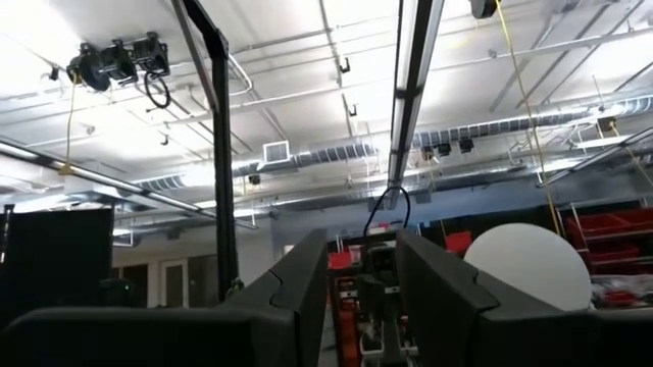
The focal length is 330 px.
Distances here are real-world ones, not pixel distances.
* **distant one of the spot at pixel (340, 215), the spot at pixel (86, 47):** The spot at pixel (340, 215).
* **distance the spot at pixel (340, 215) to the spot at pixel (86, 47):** 12.7 feet.
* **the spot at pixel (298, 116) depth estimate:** 12.2 feet.
